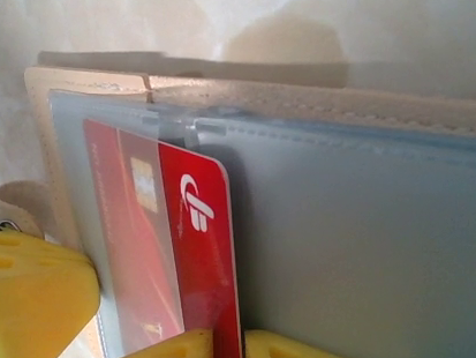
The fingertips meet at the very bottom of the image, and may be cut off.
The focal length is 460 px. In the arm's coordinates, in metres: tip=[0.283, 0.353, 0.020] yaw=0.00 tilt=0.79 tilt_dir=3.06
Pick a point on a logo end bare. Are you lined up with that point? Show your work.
Logo end bare: pixel (195, 209)
Where the gripper would land, going straight down: (230, 350)
Error right in the image: about -0.007 m
Error up in the image: about 0.031 m
Image right, in the arm's axes = (cos(yaw), sin(yaw)) = (cos(0.00), sin(0.00)) = (1.000, 0.000)
Image up, in the arm's axes = (-sin(yaw), cos(yaw)) = (0.000, 1.000)
Move = error right * image right + error up * image up = -0.007 * (1.000, 0.000) + 0.031 * (0.000, 1.000) = (-0.007, 0.031) m
Goal = tip + move = (0.283, 0.353) + (-0.007, 0.031) = (0.276, 0.384) m
Distance to move = sqrt((-0.007)^2 + 0.031^2) = 0.032 m
Lined up (within 0.02 m)? 0.032 >= 0.02, so no
